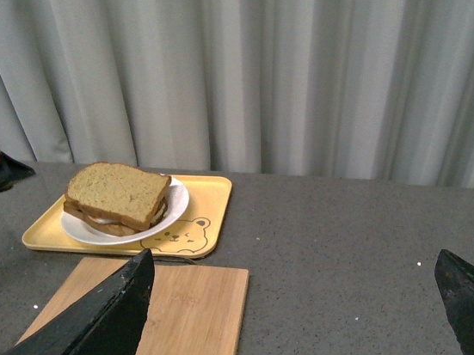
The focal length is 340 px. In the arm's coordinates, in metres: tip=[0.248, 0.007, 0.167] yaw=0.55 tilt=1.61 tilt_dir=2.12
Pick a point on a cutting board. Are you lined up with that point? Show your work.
Cutting board: at (188, 340)
Where the gripper would land if lowered vertically: below the picture
Offset right in the picture ≈ -0.092 m
Offset up in the picture ≈ 0.166 m
Picture right, in the arm's axes = (cos(yaw), sin(yaw)) = (cos(0.55), sin(0.55)) = (0.853, 0.523)
Picture up, in the arm's axes = (-sin(yaw), cos(yaw)) = (-0.523, 0.853)
Move = offset right × picture right + offset up × picture up = -0.092 × (0.853, 0.523) + 0.166 × (-0.523, 0.853) = (-0.165, 0.093) m
New position = tip + move = (0.248, 0.007) + (-0.165, 0.093) = (0.083, 0.100) m
Distance to move = √((-0.165)² + 0.093²) = 0.189 m
Lined up (within 0.02 m)? 0.189 ≥ 0.02, so no
